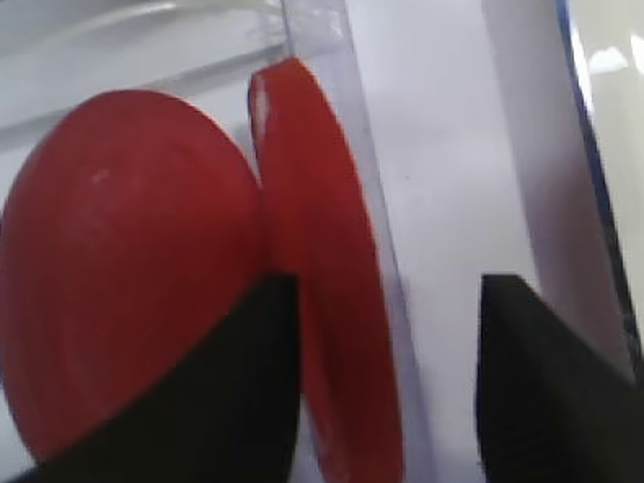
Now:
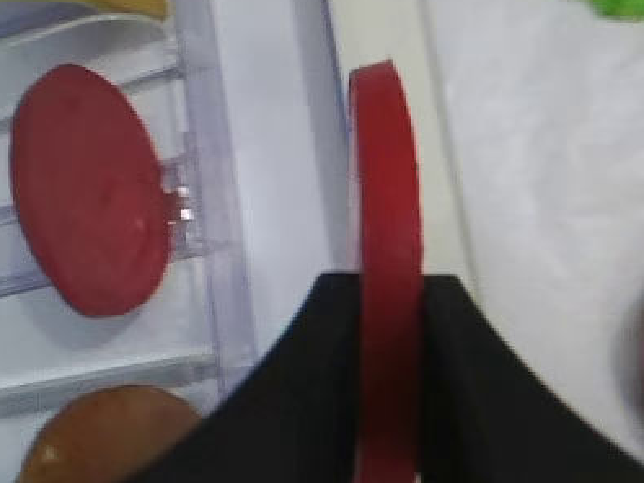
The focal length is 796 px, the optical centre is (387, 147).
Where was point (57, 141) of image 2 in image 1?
[85, 256]
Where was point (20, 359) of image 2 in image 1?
hidden
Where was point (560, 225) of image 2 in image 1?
out of view
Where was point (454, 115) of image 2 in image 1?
out of view
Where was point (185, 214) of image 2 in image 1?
hidden
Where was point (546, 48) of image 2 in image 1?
out of view
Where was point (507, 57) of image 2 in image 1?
out of view
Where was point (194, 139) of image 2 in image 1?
hidden
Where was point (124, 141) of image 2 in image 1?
[207, 199]
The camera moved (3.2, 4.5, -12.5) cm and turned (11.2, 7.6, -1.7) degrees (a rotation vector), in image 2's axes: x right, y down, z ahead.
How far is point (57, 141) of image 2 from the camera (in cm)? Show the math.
In image 1: (85, 256)
Lens distortion: small
Without the rotation = (85, 256) rotated by (-11.2, -7.6, 1.7) degrees = (-68, 422)
Parallax in y = 422 - 141 = 281 px
Pixels from centre = 422 - 147 = 275 px
Depth = (focal length * move down - pixels from centre * move ahead) / parallax = (796 * 4.5 - 275 * (-12.5)) / 281 = (3582 - (-3437.5)) / 281 = 7019.5 / 281 = 25.0 cm
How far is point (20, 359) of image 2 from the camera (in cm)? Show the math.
In image 1: hidden, so can't triangulate
Depth ~ 31.4 cm
